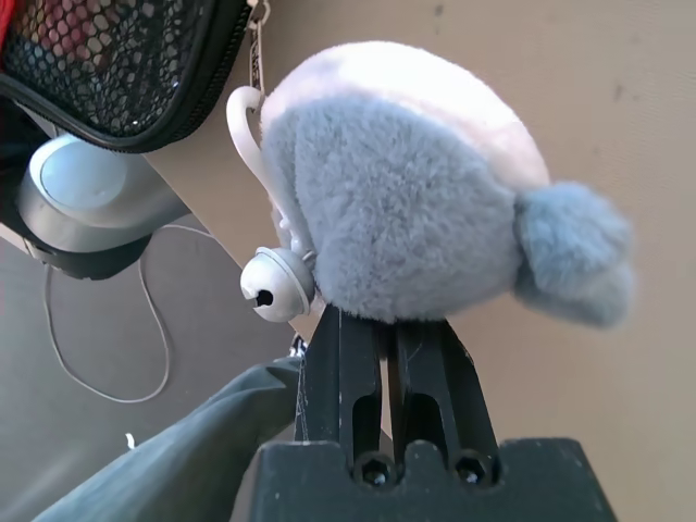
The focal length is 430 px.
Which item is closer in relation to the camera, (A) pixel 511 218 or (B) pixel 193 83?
(A) pixel 511 218

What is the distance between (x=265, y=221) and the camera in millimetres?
149

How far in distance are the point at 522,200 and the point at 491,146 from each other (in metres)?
0.01

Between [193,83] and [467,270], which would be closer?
[467,270]

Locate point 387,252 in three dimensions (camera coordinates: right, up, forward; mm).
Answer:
(9, 2, 81)

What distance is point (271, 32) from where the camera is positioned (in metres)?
0.14

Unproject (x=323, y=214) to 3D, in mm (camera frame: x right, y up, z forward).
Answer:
(-4, 10, 88)

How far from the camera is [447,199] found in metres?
0.07

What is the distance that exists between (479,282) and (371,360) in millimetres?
25

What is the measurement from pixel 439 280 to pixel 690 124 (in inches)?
3.71

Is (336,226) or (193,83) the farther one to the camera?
(193,83)

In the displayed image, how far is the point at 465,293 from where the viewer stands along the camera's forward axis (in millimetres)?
80

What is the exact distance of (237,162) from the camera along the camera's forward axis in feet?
0.48

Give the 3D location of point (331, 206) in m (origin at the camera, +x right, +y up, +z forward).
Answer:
(-0.002, 0.011, 0.086)

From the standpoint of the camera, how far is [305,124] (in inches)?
3.30

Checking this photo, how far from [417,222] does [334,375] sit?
33 mm

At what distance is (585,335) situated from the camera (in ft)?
0.45

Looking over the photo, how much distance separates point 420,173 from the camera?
7.5 cm

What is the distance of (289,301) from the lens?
0.10 meters
